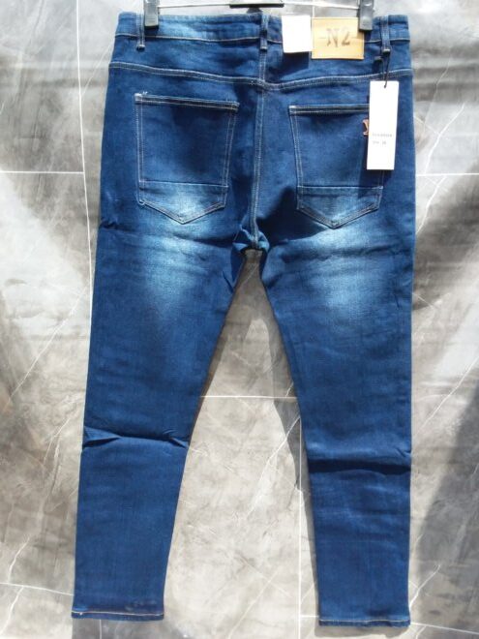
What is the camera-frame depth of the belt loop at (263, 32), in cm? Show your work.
Edges: (264, 14), (263, 50)
Physical size across the line of sight ≈ 5.5 cm
Size in pixels = √((264 − 263)² + (50 − 14)²) = 36 px
Focal length ≈ 500 px
Distance from the camera = focal length × physical size / size in pixels = 500 × 5.5 / 36 = 76.4 cm
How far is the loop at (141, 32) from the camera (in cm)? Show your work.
Edges: (141, 12), (140, 51)
Physical size across the line of sight ≈ 5.9 cm
Size in pixels = √((141 − 140)² + (51 − 12)²) = 39 px
Distance from the camera = focal length × physical size / size in pixels = 500 × 5.9 / 39 = 75.6 cm
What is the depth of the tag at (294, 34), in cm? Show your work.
Edges: (296, 15), (296, 53)
Physical size across the line of sight ≈ 5.7 cm
Size in pixels = 53 − 15 = 38 px
Distance from the camera = focal length × physical size / size in pixels = 500 × 5.7 / 38 = 75.0 cm
